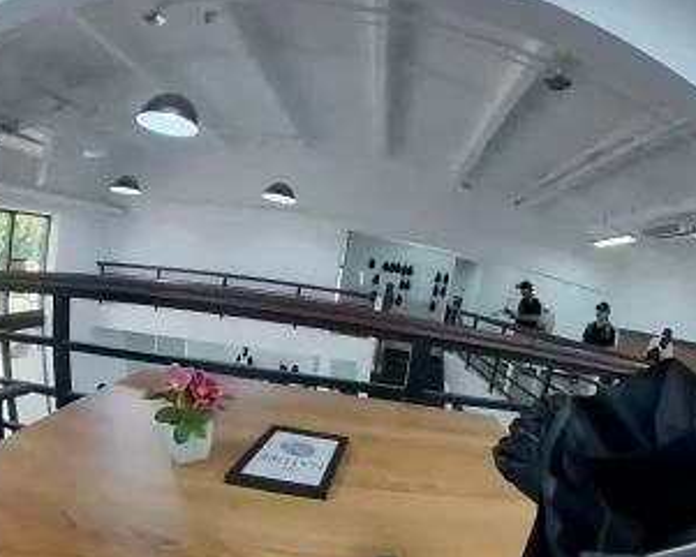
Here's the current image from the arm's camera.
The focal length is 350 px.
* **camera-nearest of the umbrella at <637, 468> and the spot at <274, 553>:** The umbrella at <637, 468>.
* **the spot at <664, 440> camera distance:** 0.12 meters.
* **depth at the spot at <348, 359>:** 5.17 meters.
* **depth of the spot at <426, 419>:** 0.81 meters.
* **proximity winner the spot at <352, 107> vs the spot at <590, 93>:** The spot at <590, 93>.
